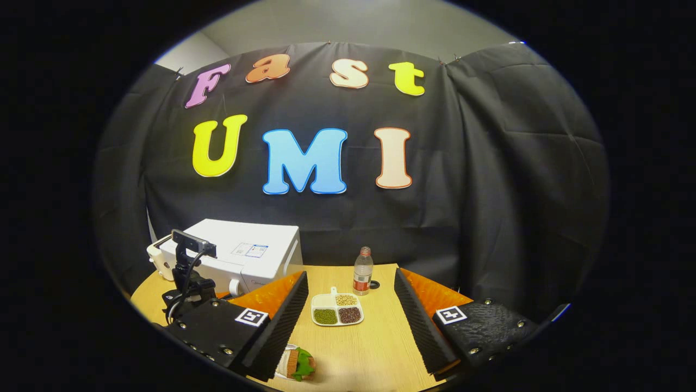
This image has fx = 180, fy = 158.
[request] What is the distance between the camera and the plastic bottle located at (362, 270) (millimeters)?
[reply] It's 503 mm away.
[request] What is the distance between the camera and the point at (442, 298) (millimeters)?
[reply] It's 85 mm away.
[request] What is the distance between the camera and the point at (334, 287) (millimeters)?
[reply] It's 538 mm away.
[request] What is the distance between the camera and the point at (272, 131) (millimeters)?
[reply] It's 623 mm away.
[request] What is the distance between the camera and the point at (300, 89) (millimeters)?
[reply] It's 603 mm away.
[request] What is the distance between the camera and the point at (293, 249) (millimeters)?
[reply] It's 484 mm away.
